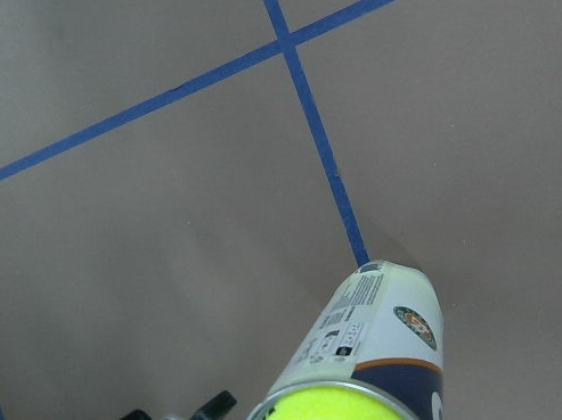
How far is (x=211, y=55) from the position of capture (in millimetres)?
408

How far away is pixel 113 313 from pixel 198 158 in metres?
0.16

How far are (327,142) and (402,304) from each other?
151mm

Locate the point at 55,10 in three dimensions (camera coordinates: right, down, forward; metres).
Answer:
(-0.191, -0.169, 0.444)

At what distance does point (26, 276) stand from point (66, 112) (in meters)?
0.16

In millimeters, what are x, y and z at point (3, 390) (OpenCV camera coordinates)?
(-276, 180, 521)

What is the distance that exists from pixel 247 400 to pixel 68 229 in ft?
0.71

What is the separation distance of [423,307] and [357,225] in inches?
4.37

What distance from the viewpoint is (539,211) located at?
0.35 m

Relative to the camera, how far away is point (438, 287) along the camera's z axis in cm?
38.1

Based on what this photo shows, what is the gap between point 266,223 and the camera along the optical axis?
1.358 feet

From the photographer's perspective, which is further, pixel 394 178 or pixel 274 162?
pixel 274 162

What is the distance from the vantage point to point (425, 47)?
36.1cm

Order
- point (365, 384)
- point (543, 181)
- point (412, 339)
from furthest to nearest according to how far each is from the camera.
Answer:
point (543, 181) → point (412, 339) → point (365, 384)

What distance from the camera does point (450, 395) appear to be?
38.9 cm

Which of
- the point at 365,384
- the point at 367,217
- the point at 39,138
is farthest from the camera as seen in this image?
the point at 39,138

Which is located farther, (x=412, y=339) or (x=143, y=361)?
(x=143, y=361)

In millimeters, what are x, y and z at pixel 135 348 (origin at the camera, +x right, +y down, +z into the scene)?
(-130, 124, 467)

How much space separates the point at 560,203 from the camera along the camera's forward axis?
0.35m

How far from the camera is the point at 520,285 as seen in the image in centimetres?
36.4

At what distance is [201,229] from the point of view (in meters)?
0.43

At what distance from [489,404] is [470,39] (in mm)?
259

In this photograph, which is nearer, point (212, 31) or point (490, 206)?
point (490, 206)
